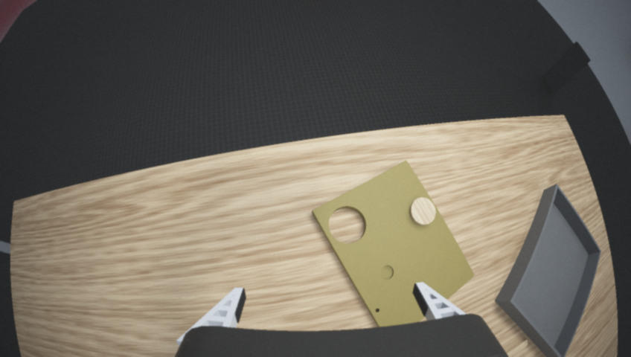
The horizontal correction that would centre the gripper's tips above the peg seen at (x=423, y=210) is 17.3 cm.
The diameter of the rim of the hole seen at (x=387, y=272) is 1.8 cm.
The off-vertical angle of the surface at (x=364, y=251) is 90 deg.
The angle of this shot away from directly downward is 21 deg.
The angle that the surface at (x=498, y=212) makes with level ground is 0 deg.
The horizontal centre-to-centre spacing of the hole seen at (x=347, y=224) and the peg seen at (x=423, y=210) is 10.4 cm.
